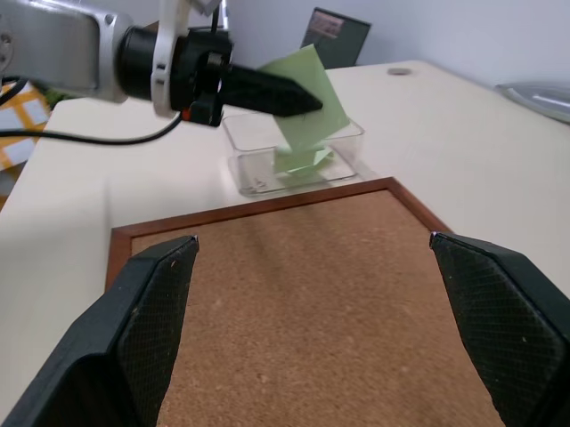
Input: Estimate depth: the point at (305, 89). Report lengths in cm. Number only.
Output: 26.7
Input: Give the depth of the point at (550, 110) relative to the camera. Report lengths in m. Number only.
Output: 0.563
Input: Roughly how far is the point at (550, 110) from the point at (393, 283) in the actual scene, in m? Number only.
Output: 0.510
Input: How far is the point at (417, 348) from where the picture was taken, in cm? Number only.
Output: 22.5
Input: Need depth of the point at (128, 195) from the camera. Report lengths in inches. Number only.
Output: 15.9
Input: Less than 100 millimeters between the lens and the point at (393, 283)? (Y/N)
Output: N
